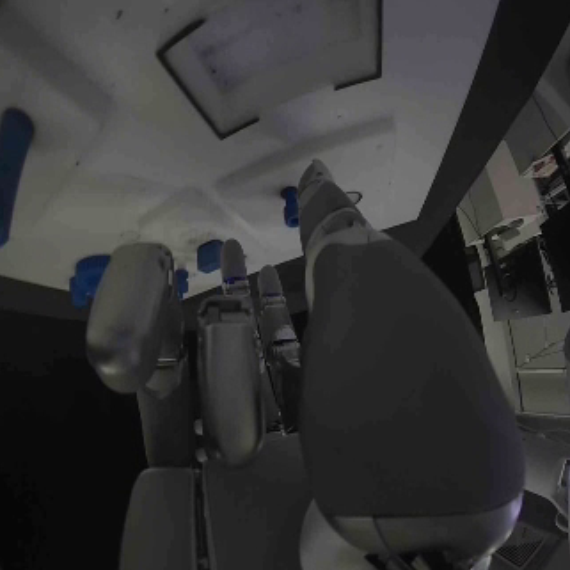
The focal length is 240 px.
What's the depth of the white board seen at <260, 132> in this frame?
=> Roughly 11.5 cm.
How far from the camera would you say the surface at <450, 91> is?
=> It's about 9.7 cm away.
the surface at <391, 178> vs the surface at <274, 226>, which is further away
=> That's the surface at <274, 226>.
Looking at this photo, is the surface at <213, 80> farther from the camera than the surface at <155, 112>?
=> no
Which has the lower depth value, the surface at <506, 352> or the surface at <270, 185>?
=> Looks like the surface at <270, 185>.
